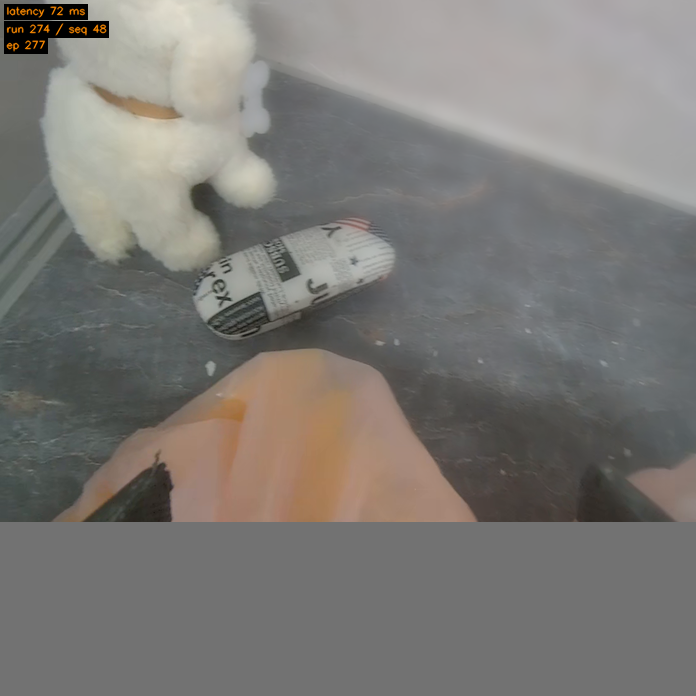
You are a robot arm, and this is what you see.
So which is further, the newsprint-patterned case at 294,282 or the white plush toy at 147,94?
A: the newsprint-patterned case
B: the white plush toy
A: the newsprint-patterned case
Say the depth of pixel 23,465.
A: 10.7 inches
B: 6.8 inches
A: 10.7 inches
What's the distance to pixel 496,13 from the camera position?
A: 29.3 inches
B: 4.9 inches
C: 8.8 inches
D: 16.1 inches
D: 16.1 inches
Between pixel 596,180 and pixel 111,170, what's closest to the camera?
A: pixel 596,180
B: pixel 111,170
B: pixel 111,170
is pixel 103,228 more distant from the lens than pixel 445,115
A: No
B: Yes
A: No
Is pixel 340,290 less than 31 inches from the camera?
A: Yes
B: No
A: Yes
